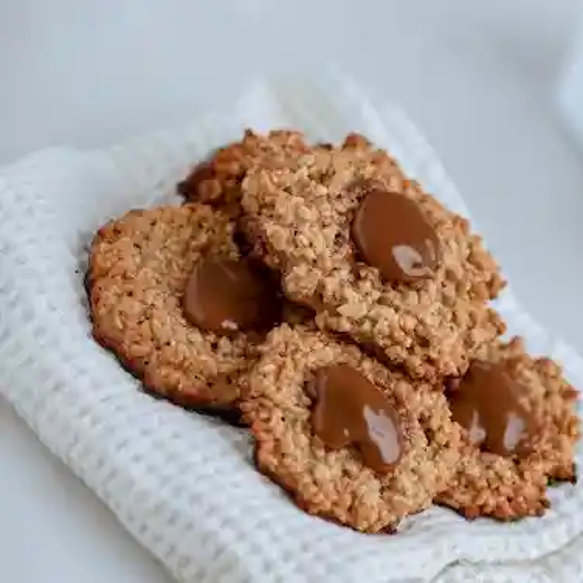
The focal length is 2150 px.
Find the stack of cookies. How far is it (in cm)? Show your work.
Pixel: (338, 335)
Edge pixels: (138, 210), (571, 479)
Apparent size = √((571 - 138)² + (479 - 210)²) = 510 px
Actual size ≈ 11.8 cm
Distance from the camera = focal length · actual size / apparent size = 2150 · 11.8 / 510 = 49.7 cm
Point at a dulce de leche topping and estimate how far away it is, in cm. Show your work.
Pixel: (357, 417)
Edge pixels: (320, 371), (396, 464)
Apparent size = √((396 - 320)² + (464 - 371)²) = 120 px
Actual size ≈ 2.7 cm
Distance from the camera = focal length · actual size / apparent size = 2150 · 2.7 / 120 = 48.4 cm
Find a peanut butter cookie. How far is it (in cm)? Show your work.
Pixel: (376, 256)
Edge pixels: (258, 166), (487, 343)
Apparent size = √((487 - 258)² + (343 - 166)²) = 289 px
Actual size ≈ 6.8 cm
Distance from the camera = focal length · actual size / apparent size = 2150 · 6.8 / 289 = 50.6 cm
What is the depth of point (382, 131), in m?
0.584
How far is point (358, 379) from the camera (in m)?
0.485
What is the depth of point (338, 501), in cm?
47.4
